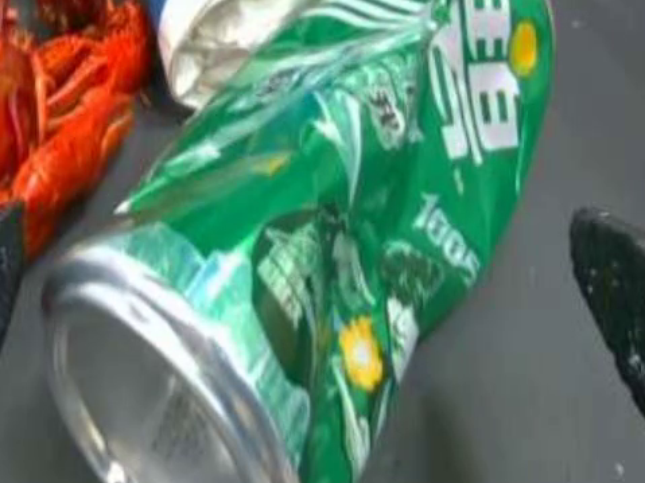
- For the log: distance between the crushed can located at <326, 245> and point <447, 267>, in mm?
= 49
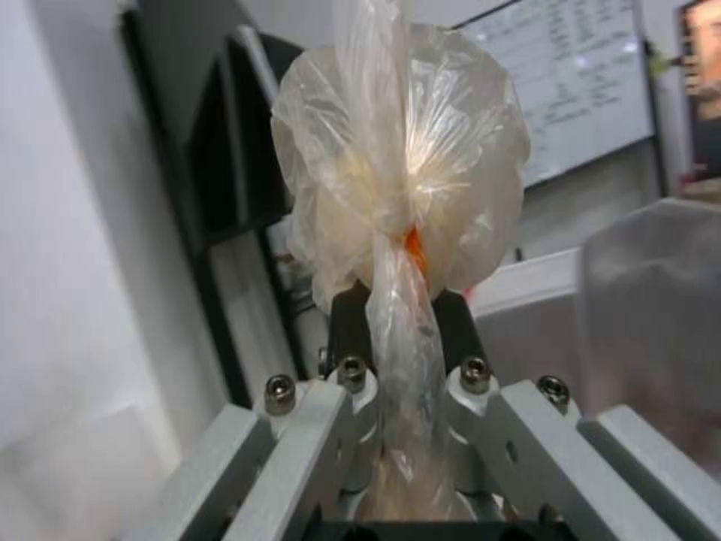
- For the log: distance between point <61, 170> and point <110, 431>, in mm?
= 384
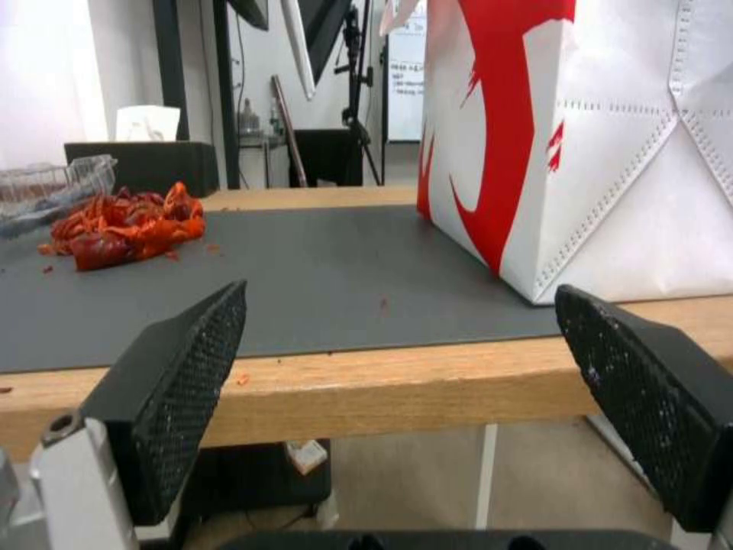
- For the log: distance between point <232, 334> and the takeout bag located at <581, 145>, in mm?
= 211
